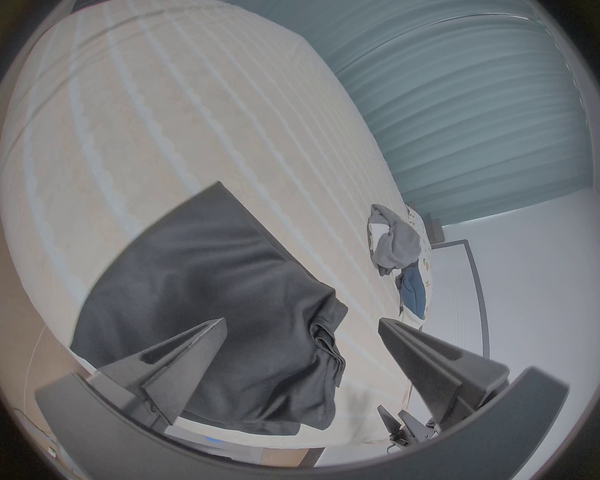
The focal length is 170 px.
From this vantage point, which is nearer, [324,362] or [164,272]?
[164,272]

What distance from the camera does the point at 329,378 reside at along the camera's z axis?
0.200 meters

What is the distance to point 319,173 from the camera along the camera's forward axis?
34.1cm

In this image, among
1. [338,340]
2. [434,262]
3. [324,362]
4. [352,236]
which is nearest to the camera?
[324,362]

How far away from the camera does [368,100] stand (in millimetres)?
1024

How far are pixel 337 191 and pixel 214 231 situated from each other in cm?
30.6

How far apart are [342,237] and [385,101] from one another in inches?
53.58

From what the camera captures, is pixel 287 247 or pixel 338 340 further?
pixel 338 340

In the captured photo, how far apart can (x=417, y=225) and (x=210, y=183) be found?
4.283 ft

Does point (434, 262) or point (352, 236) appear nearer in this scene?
point (352, 236)

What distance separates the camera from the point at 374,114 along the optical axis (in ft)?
3.519

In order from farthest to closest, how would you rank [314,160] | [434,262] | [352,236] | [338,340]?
[434,262]
[352,236]
[314,160]
[338,340]

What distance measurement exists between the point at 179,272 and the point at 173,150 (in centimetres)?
13.6

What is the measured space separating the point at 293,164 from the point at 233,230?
0.591 ft

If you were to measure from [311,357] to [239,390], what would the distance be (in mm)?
116

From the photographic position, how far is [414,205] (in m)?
1.448

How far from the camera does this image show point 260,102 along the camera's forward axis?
259 millimetres

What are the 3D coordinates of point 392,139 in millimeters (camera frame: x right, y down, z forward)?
(764, -833, 1145)

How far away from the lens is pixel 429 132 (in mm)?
954

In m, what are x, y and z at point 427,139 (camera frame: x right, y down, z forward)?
(1.013, -0.805, 0.998)

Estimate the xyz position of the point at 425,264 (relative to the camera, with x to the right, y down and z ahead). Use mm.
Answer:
(715, 140, 803)

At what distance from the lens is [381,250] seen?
1.390 ft

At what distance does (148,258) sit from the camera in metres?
0.109
